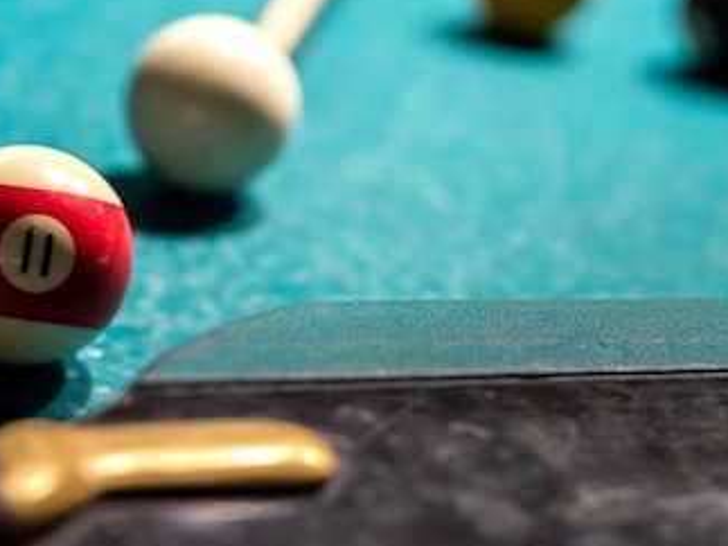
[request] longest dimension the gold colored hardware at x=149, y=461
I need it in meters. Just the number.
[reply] 0.076
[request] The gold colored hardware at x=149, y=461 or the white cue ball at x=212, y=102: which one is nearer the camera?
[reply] gold colored hardware
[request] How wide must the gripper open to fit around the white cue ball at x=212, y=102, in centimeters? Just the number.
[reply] 5.8
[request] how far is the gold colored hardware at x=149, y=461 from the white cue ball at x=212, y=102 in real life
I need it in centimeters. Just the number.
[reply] 26.4
